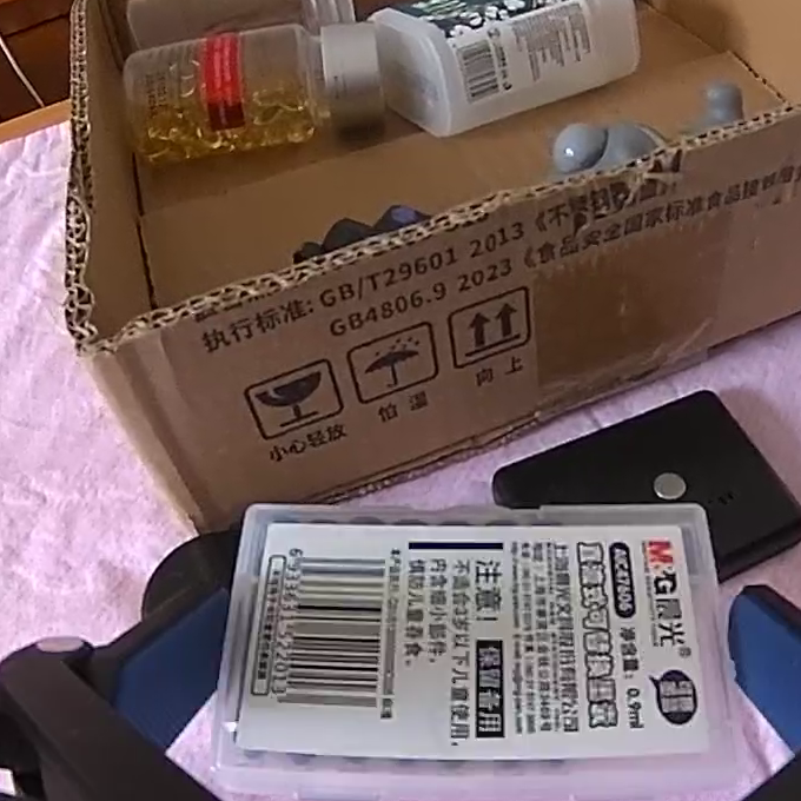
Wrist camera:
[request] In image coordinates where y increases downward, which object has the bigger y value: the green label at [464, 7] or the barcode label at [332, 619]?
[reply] the barcode label
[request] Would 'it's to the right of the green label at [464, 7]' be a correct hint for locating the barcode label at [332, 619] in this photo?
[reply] no
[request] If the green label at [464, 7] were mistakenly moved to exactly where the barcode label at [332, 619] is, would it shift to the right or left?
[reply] left
